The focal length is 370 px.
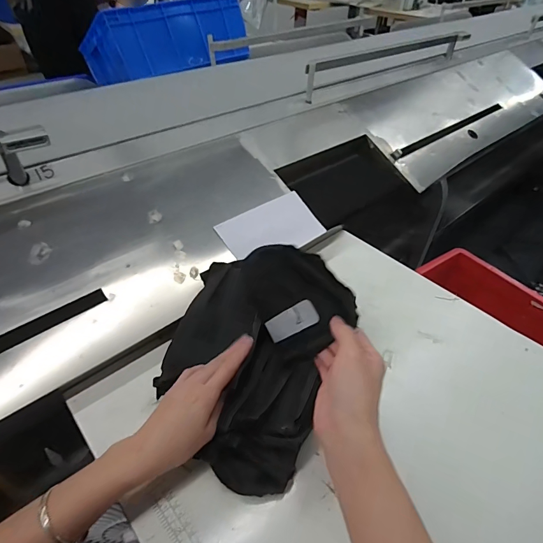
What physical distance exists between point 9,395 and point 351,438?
48.9 centimetres

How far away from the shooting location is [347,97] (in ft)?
3.724

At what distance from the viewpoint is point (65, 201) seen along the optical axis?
2.220ft

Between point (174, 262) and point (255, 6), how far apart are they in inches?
78.22

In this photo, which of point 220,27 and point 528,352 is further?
point 220,27

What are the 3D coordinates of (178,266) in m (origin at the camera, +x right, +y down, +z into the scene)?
(-0.171, -0.010, 0.672)

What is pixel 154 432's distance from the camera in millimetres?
348

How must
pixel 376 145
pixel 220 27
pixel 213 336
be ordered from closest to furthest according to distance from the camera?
pixel 213 336
pixel 376 145
pixel 220 27

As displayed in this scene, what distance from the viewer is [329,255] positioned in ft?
2.151

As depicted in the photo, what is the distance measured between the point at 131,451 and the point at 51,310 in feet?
1.179

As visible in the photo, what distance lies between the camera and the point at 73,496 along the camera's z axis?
31.5 cm

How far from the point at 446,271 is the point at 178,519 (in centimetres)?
107.5

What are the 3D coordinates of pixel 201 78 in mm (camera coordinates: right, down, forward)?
(-244, -671, 1273)

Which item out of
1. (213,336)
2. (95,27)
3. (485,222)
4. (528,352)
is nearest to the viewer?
(213,336)

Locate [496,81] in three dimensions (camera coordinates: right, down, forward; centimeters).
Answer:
(95.0, -80.3, 154.8)

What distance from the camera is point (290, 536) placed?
1.131 feet

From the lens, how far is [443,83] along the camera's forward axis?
136.8cm

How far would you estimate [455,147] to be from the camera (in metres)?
1.168

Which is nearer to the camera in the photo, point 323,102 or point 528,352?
point 528,352

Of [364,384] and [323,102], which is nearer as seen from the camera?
[364,384]

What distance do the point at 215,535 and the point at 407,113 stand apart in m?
1.242

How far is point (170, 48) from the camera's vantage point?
1291 mm

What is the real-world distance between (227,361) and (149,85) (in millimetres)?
1116
